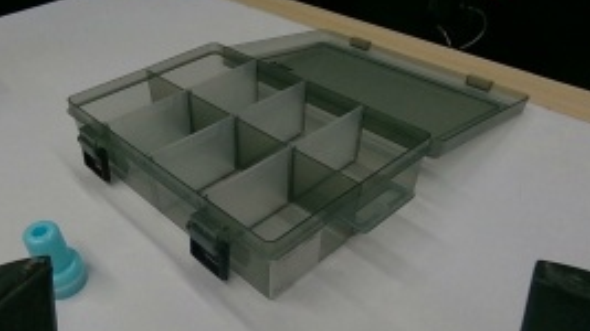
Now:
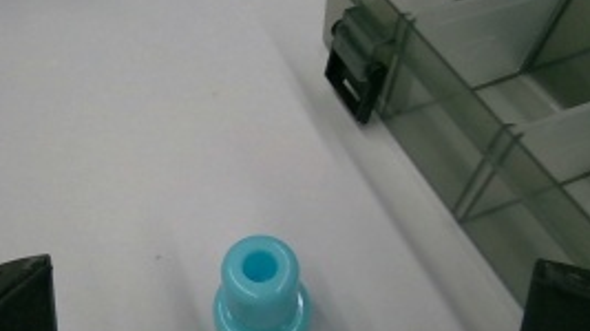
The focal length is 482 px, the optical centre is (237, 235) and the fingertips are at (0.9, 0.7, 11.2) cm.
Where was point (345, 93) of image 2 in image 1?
[97, 170]
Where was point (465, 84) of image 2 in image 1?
[141, 153]
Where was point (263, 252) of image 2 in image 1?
[41, 226]
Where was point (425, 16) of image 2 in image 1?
[112, 122]
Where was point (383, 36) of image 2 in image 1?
[97, 135]
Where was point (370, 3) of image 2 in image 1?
[89, 122]
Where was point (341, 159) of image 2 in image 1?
[101, 202]
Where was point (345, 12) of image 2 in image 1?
[80, 129]
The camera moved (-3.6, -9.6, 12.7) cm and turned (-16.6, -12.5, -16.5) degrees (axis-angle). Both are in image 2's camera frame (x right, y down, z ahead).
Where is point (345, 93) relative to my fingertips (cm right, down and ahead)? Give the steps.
In image 1: (97, 170)
Lens distortion: small
Without the rotation = (97, 170) rotated by (16.6, 12.5, 16.5) degrees = (244, -1)
Shift in x = 244 − 345 = -101 px
Pixels from centre = 244 − 237 = 7 px
Depth = (focal length × move right − pixels from centre × move ahead) / shift = (482 × (-3.6) − 7 × 12.7) / (-101) = (-1735.2 − 88.9) / (-101) = -1824.1 / (-101) = 18.1 cm
Right of the camera = (x − centre x) × depth / focal length = (345 − 237) × 18.1 / 482 = 4.1 cm
Down from the camera = (y − centre y) × depth / focal length = (93 − 235) × 18.1 / 482 = -5.3 cm
Offset = (right, down, depth) − fingertips = (4.1, -5.3, 18.1) − (0.9, 0.7, 11.2) = (3.2, -6.0, 6.9) cm
Is that point where the fingertips would close? no
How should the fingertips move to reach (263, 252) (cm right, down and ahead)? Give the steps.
In image 1: (41, 226)
Lens distortion: small
Without the rotation = (41, 226) rotated by (16.6, 12.5, 16.5) degrees = (177, 46)
Shift in y = 46 − 252 = -206 px
Pixels from centre = 46 − 235 = -189 px
Depth = (focal length × move down − pixels from centre × move ahead) / shift = (482 × (-9.6) − (-189) × 12.7) / (-206) = (-4627.2 − (-2400.3)) / (-206) = -2226.9 / (-206) = 10.8 cm
Right of the camera = (x − centre x) × depth / focal length = (263 − 237) × 10.8 / 482 = 0.6 cm
Down from the camera = (y − centre y) × depth / focal length = (252 − 235) × 10.8 / 482 = 0.4 cm
Offset = (right, down, depth) − fingertips = (0.6, 0.4, 10.8) − (0.9, 0.7, 11.2) = (-0.3, -0.3, -0.4) cm
Is that point where the fingertips would close? yes
